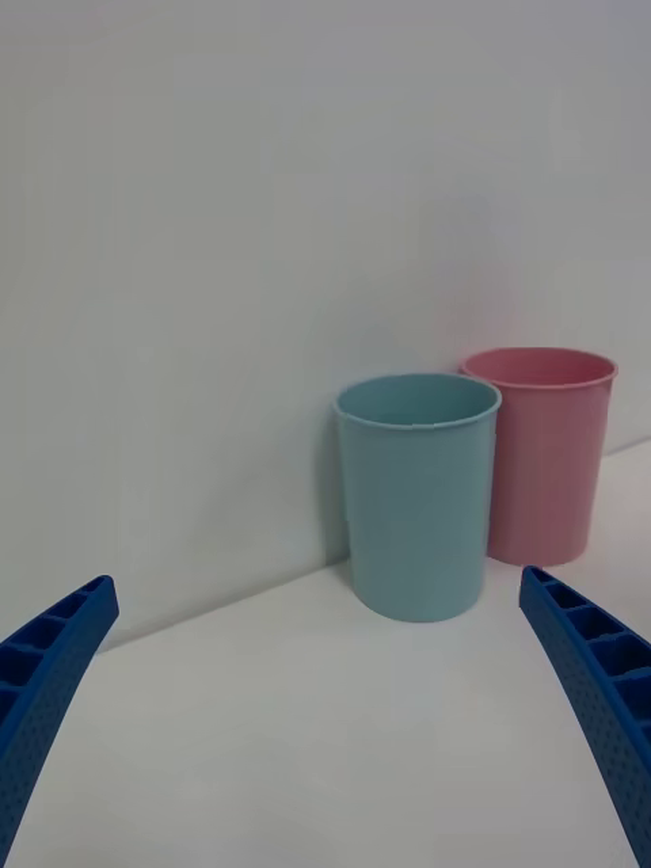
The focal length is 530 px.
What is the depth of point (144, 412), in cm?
50.3
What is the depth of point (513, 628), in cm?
53.1
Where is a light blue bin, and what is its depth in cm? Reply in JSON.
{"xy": [417, 471], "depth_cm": 48.7}
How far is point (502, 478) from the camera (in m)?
0.594
